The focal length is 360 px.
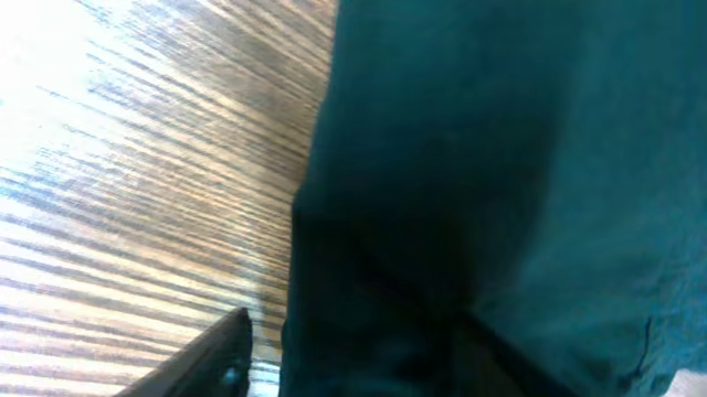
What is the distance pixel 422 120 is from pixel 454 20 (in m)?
0.026

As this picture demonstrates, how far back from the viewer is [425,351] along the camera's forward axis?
126mm

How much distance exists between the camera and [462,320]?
8.6 cm

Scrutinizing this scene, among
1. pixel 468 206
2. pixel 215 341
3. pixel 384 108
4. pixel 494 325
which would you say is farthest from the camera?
pixel 494 325

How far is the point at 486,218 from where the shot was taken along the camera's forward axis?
0.119 metres

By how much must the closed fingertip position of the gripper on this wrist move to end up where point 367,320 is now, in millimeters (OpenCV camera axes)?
(5, 7, 26)

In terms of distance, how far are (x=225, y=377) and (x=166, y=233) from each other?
0.040m

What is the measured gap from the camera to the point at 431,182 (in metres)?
0.107

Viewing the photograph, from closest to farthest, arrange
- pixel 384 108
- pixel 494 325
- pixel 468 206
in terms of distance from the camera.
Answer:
pixel 384 108 → pixel 468 206 → pixel 494 325

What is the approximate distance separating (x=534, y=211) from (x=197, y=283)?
0.110 meters

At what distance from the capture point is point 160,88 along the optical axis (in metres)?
0.079

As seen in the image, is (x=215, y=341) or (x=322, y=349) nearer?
(x=215, y=341)

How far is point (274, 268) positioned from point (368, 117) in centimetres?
5.3

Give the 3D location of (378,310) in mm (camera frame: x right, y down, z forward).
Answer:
(8, 37, 120)

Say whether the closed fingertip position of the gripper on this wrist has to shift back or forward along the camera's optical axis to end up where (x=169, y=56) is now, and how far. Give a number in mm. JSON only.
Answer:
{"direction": "back", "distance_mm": 19}

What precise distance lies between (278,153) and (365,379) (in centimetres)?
8.6

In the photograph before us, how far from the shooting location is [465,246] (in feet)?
0.397

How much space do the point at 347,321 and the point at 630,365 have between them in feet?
0.550

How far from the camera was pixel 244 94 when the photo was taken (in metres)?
0.085

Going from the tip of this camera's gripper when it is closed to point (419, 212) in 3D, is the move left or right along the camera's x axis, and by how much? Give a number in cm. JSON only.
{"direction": "right", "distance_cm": 2.1}

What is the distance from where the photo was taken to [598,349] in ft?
0.571

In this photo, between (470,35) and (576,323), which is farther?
(576,323)

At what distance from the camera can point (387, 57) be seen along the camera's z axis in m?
0.089

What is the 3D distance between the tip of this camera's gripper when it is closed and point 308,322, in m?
0.027

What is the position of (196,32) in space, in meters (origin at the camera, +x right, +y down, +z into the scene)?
(-0.034, -0.036, 0.076)

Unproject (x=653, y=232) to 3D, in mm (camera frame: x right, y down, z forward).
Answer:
(121, 13, 144)

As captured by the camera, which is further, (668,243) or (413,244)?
(668,243)
